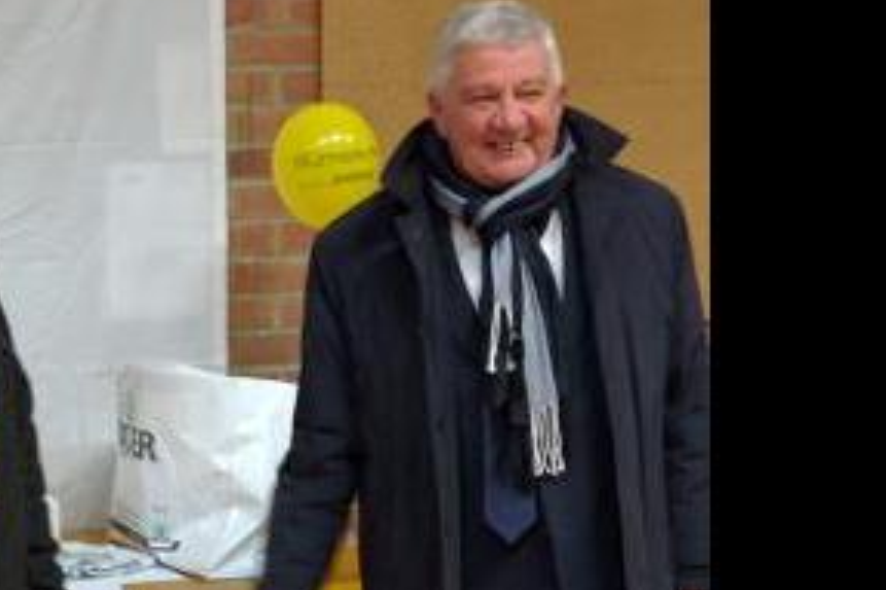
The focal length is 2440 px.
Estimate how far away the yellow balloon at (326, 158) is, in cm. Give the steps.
Edge pixels: (321, 101), (321, 230)
True size ≈ 23.2 cm
Size in the image = 230 - 101 = 129 px
Depth = focal length * true size / size in the image = 2440 * 23.2 / 129 = 438.8 cm
